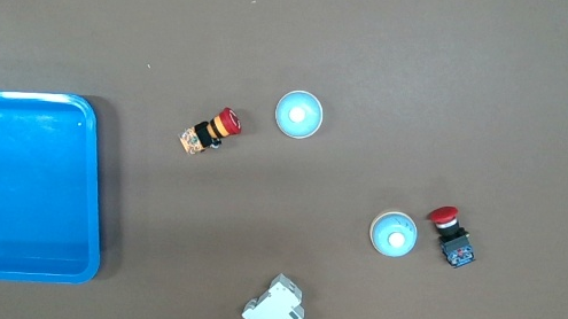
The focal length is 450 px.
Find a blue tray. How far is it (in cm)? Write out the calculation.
Location: (18, 150)
Opposite edges: (20, 93), (20, 280)
Span in the image = 280 - 93 = 187 px
Real span: about 25.8 cm
Depth = focal length * real span / span in the image = 450 * 25.8 / 187 = 62.1 cm
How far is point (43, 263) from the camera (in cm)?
63.3
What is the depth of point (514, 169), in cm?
60.7
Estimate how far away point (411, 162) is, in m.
0.61
